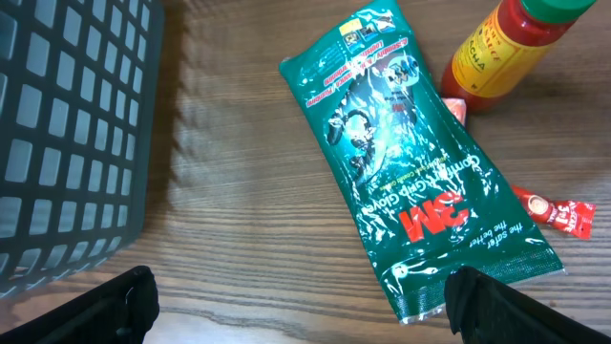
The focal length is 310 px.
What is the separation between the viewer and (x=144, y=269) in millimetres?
90

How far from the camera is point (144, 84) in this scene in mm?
338

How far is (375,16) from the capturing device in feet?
1.01

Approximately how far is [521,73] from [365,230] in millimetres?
184

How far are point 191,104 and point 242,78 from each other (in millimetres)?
68

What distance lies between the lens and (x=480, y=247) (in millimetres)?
259

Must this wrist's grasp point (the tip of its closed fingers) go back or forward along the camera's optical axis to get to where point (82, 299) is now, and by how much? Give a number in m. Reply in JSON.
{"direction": "back", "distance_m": 0.026}

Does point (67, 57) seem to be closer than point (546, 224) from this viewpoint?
Yes

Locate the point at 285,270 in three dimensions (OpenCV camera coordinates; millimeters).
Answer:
(-22, 103, 326)

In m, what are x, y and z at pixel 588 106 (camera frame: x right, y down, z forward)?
(0.285, -0.067, 0.309)

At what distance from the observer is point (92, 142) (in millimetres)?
258

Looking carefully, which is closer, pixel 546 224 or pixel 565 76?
pixel 546 224

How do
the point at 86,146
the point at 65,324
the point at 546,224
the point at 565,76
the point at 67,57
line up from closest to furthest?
the point at 65,324, the point at 67,57, the point at 86,146, the point at 546,224, the point at 565,76

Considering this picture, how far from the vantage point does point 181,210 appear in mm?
351

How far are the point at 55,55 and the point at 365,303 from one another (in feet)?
1.09

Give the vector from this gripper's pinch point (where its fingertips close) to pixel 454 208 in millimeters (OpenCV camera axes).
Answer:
(130, -3, 172)

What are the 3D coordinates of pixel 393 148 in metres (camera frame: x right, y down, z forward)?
(0.082, -0.023, 0.292)

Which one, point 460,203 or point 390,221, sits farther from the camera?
point 390,221

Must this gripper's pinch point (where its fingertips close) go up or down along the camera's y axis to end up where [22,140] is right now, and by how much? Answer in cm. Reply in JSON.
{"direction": "up", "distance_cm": 5.4}

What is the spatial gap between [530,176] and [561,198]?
3.5 cm

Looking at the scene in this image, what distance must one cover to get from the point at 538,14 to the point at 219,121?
30.2 cm

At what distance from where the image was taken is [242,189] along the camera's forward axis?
1.132 feet

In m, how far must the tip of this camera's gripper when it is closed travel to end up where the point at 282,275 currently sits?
0.24

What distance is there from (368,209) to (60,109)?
0.871 ft

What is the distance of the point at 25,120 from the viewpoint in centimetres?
19.9

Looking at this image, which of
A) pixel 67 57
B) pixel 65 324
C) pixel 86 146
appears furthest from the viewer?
pixel 86 146

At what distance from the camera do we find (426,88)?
0.929ft
